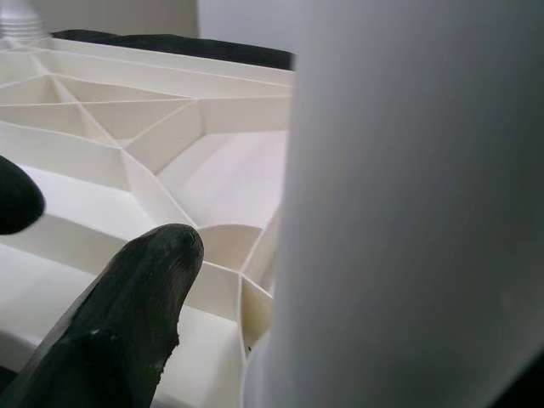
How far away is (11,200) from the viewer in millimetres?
96

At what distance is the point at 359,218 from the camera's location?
6.3cm

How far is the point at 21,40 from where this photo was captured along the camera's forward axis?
0.381 metres

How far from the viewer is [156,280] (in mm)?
72

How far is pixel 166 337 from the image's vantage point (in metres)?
0.074

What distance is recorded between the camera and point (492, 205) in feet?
0.163

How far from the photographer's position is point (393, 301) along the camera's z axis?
0.058 meters

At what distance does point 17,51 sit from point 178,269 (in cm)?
42.0

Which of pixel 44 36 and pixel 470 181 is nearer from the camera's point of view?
pixel 470 181

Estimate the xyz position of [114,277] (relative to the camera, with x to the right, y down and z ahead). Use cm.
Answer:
(-3.2, 1.6, 6.9)

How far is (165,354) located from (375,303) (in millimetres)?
47

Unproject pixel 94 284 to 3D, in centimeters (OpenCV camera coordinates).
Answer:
(-3.7, 1.8, 7.2)

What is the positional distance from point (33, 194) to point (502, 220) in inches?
4.57

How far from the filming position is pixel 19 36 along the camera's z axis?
1.257 feet

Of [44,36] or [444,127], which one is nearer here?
[444,127]

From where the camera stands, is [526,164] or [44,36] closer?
[526,164]

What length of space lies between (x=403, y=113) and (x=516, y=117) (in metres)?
0.016

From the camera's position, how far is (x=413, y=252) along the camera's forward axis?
5.6cm

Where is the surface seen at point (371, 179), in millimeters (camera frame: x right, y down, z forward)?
(18, -4, 62)

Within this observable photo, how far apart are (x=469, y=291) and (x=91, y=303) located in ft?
0.215
